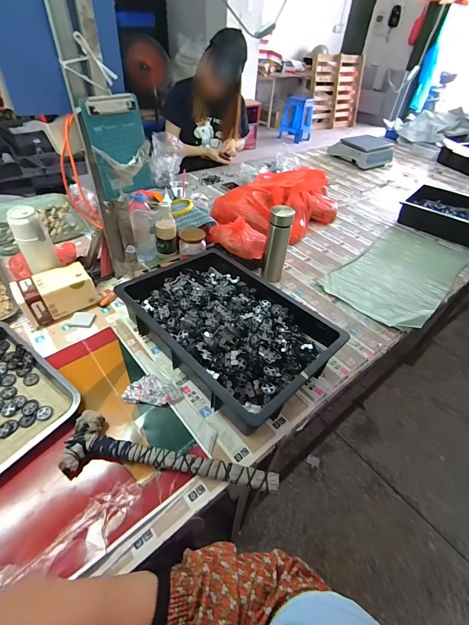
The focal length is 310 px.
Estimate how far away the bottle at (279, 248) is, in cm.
84.5
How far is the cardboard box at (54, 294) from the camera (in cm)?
73.2
